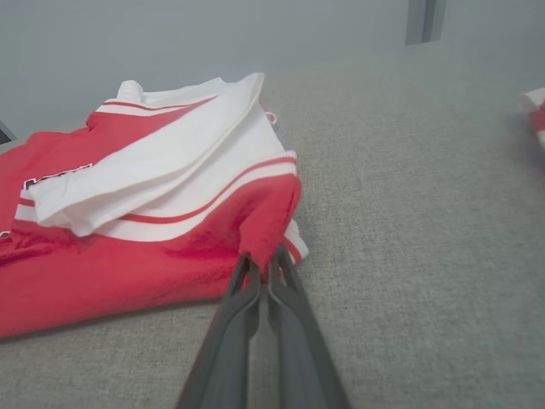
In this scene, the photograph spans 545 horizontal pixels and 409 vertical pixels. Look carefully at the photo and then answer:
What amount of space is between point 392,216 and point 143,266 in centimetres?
11.3

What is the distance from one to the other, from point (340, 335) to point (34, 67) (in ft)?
2.437

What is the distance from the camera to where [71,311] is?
11.6 cm

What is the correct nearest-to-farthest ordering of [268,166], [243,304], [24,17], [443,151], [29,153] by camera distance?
1. [243,304]
2. [268,166]
3. [443,151]
4. [29,153]
5. [24,17]

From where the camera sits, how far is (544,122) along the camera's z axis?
0.408ft

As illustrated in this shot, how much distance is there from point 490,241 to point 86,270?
0.176 metres

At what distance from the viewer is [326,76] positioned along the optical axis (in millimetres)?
252

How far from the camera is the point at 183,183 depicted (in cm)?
13.5

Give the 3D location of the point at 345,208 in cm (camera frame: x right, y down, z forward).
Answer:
(3.5, 0.2, 13.6)

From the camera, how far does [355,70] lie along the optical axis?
0.248 metres

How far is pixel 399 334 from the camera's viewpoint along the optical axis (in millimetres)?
97

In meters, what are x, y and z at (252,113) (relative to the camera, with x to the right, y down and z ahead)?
(-0.010, -0.047, 0.143)

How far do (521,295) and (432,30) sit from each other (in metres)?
0.555

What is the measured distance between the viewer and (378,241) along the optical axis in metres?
0.121

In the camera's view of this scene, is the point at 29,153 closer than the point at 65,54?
Yes

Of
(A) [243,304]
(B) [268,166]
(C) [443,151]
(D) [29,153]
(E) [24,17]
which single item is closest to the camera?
(A) [243,304]

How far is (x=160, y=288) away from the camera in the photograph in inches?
4.46

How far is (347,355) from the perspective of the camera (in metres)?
0.095

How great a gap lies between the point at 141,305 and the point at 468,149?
6.91 inches

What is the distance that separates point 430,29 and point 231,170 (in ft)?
1.802

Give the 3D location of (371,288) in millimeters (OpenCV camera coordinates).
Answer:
(38, 32, 108)

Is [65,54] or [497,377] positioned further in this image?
[65,54]
